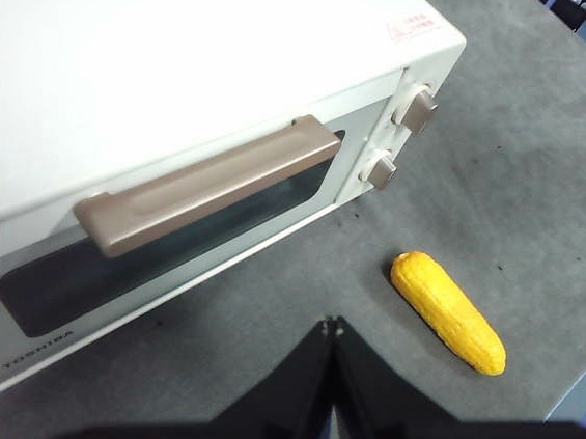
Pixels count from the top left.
### Determine the length of the corn. [inches] A rough figure will do. Tell me briefly.
It comes to about 6 inches.

### Any idea how wide the corn is, in inches? A rough figure will do. Tell me briefly.
2 inches, roughly.

### between the corn and the oven which is further from camera
Tell me briefly.
It would be the corn.

